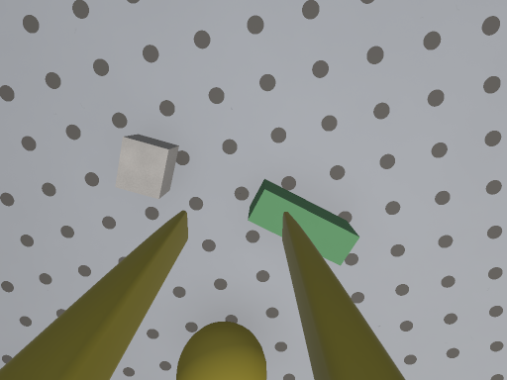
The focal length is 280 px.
The straight-line distance between the gripper tips and the point at <183, 188> is 7 cm.
Using the gripper's own axes, the move from the fingertips to the block located at <146, 165> is 6 cm to the left, 3 cm up and 4 cm forward.
For the jaws to reach the ball, they need to travel 1 cm to the left, 10 cm down and 1 cm forward.
The planar move that aligns the end effector with the point at <286, 61> is 3 cm to the right and 9 cm up.
I need to move sideways to line up with the point at <352, 197>, and the move is 8 cm to the right.
For alignment with the block located at <309, 217>, the direction of travel is right.
Along where the gripper points, the separation between its tips and the block located at <309, 217> is 3 cm.
